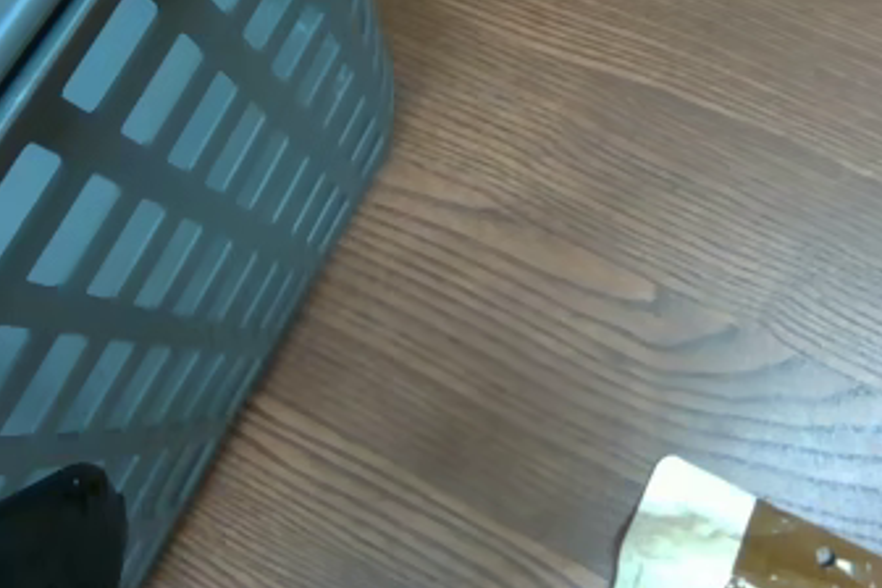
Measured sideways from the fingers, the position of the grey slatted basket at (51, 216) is 0.11 m to the left.
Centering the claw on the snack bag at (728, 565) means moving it 0.07 m to the right and 0.21 m down.
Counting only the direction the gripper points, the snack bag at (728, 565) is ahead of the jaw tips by 0.18 m.
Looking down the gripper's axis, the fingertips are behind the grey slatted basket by 0.09 m.
